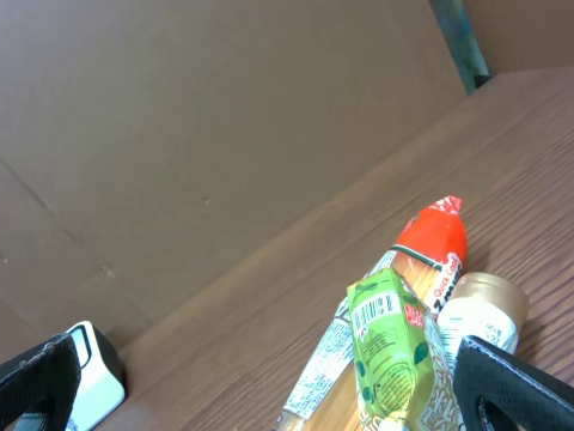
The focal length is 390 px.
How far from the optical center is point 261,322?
469 millimetres

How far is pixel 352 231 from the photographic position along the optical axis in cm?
52.8

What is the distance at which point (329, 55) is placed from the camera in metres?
0.612

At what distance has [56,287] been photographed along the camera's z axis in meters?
0.586

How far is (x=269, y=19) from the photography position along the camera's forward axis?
0.575 metres

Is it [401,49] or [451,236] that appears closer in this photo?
[451,236]

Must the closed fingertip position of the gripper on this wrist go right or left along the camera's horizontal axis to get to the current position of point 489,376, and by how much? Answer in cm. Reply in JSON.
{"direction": "right", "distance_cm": 4.8}

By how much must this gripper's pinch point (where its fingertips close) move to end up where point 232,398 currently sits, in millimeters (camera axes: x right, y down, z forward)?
(-49, 148, 291)

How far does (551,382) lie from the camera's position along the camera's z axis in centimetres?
7.1

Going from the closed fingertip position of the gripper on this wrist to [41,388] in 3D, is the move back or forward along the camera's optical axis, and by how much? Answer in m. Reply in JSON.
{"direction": "back", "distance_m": 0.018}

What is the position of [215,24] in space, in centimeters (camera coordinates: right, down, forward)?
(-10.4, -27.8, 55.6)

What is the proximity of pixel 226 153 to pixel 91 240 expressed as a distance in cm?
24.9

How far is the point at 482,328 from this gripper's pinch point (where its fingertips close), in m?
0.207

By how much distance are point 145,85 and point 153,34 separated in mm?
72

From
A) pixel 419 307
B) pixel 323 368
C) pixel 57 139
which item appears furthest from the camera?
pixel 57 139

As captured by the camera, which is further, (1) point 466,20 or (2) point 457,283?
(1) point 466,20

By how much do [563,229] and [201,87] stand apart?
1.560 feet

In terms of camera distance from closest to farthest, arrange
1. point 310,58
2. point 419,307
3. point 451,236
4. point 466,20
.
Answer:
point 419,307 < point 451,236 < point 310,58 < point 466,20

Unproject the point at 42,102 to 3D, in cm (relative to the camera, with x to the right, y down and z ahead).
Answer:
(-34.2, -15.8, 52.0)

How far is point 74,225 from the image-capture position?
22.48 inches

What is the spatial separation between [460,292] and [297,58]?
1.473 ft

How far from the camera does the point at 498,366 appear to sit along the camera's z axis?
0.262ft

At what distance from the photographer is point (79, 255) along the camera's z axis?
22.98 inches

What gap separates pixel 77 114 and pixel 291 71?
1.061 feet

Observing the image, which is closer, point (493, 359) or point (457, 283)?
point (493, 359)

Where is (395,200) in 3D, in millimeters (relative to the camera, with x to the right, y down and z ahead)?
(145, -20, 532)
